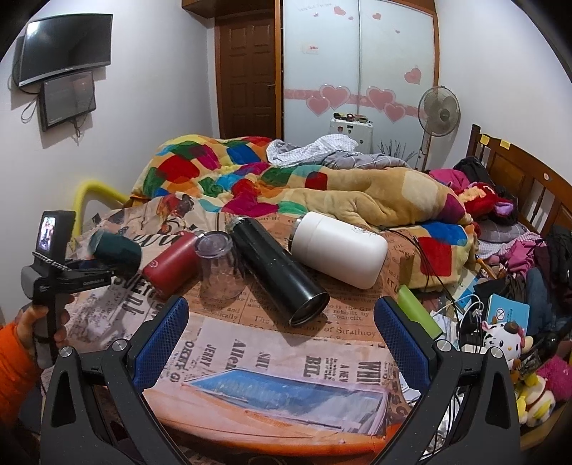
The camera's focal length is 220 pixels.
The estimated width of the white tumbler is 0.078 meters.
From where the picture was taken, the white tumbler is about 0.295 meters away.
